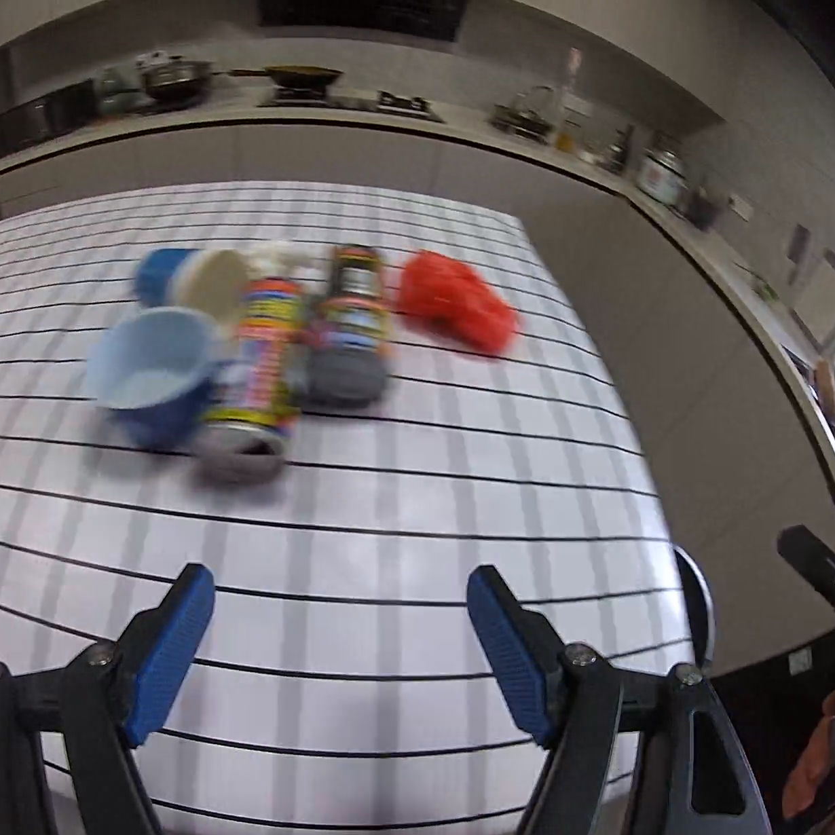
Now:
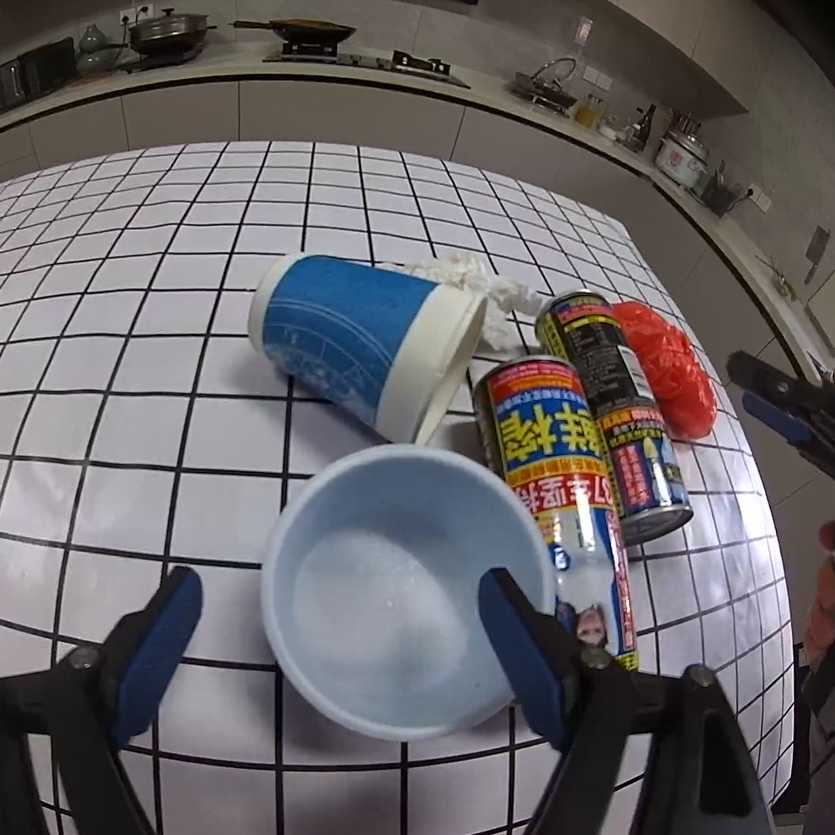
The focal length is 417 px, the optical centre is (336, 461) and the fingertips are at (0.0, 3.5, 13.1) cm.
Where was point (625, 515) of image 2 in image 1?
[307, 353]
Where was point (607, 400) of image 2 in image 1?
[331, 297]
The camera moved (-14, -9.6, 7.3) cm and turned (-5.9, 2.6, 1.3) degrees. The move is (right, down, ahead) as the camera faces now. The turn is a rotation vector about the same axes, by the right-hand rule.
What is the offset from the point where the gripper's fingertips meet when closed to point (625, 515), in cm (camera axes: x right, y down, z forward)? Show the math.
In image 1: (307, 353)
Lens distortion: too large to triangulate
Estimated depth ~ 14.0 cm
Right of the camera ~ 11.9 cm
Down from the camera ~ 2.2 cm
Offset = (right, down, depth) - fingertips = (11.9, 2.2, 14.0) - (0.0, 3.5, 13.1) = (11.9, -1.3, 0.9) cm
Between the fingers? no
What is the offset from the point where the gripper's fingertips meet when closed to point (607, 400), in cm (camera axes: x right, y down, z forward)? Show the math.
In image 1: (331, 297)
Lens distortion: too large to triangulate
Estimated depth ~ 15.7 cm
Right of the camera ~ 12.1 cm
Down from the camera ~ -2.7 cm
Offset = (right, down, depth) - fingertips = (12.1, -2.7, 15.7) - (0.0, 3.5, 13.1) = (12.1, -6.2, 2.6) cm
Between the fingers? no
